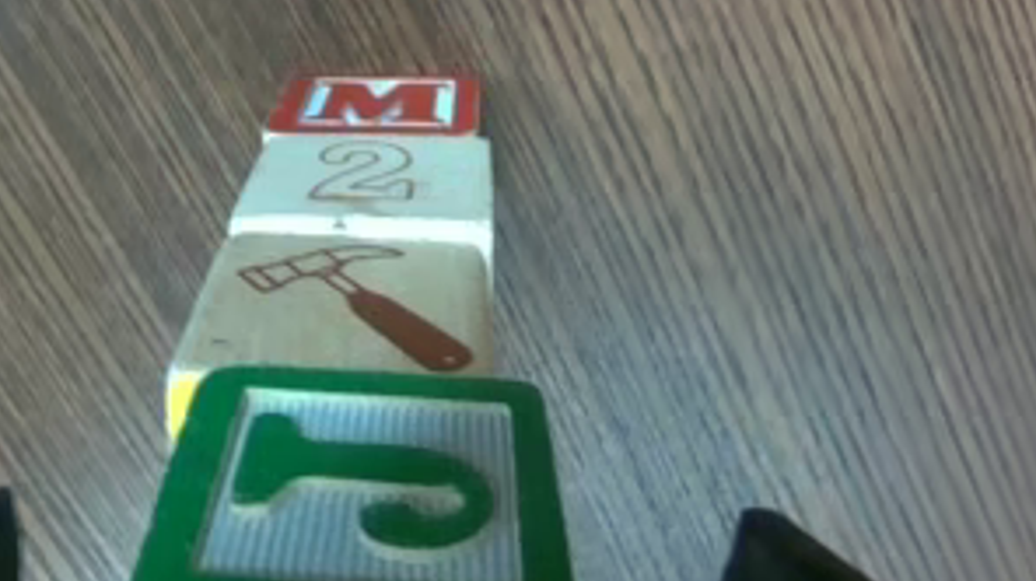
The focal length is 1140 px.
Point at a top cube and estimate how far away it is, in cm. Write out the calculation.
Position in the image: (330, 103)
Edge pixels: (281, 105), (477, 105)
Apparent size = 477 − 281 = 196 px
True size ≈ 3.0 cm
Depth = focal length × true size ÷ apparent size = 1140 × 3.0 ÷ 196 = 17.4 cm
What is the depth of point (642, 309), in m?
0.20
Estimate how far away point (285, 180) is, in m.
0.14
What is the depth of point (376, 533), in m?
0.08
